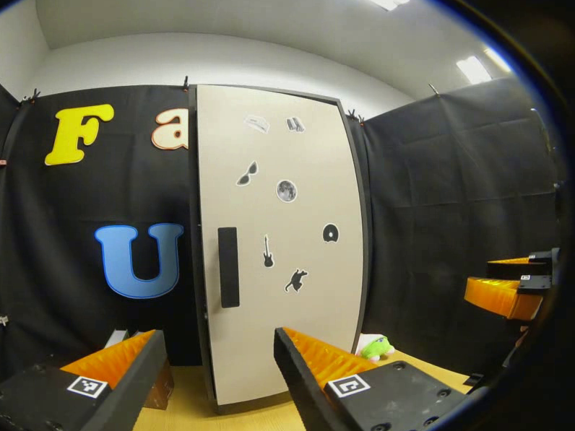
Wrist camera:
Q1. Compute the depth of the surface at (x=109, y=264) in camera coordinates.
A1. 62.2 centimetres

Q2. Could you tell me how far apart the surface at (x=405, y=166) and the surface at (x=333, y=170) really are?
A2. 99.8 centimetres

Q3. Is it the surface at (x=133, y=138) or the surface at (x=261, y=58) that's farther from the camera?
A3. the surface at (x=261, y=58)

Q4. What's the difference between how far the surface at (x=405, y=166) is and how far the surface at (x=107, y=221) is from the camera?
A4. 61.4 centimetres

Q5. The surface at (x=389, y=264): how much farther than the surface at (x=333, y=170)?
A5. 72.1 centimetres

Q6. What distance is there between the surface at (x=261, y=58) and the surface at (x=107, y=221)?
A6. 130.9 centimetres

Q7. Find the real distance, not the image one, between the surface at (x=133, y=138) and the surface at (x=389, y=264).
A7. 146.8 centimetres

